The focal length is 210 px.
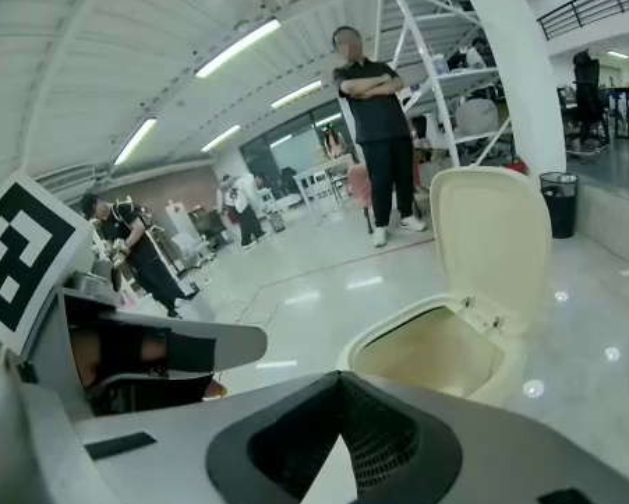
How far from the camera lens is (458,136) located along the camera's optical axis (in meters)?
1.101

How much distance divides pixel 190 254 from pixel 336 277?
12.801ft

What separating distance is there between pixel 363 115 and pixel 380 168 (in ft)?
1.234

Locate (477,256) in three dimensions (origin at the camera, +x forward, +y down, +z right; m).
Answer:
(0.249, 0.002, 0.231)

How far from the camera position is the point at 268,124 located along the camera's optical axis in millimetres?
4996

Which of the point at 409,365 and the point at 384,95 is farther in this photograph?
the point at 384,95

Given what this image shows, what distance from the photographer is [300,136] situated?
4978 millimetres

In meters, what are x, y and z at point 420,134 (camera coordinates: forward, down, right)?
(2.626, -1.723, 1.462)

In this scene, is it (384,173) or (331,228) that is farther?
(331,228)

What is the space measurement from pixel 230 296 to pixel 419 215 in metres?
1.860

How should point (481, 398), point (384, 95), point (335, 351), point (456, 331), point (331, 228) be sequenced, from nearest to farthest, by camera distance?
point (481, 398) → point (456, 331) → point (335, 351) → point (384, 95) → point (331, 228)

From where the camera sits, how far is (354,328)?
2.933 ft

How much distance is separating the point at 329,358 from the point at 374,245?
0.989 m

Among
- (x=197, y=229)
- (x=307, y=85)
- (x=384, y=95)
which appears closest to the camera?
(x=384, y=95)

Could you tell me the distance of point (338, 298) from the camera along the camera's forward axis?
46.10 inches

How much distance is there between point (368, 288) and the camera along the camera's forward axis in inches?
44.36

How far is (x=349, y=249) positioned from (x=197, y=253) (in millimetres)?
3779

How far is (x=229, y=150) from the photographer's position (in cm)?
530.6

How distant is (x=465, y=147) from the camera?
174.1 cm

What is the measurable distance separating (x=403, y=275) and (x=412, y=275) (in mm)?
49

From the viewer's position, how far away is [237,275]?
242.8 centimetres

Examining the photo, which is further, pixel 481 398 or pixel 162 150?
pixel 162 150

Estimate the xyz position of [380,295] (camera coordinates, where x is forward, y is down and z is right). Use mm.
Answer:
(1028, 220, 333)
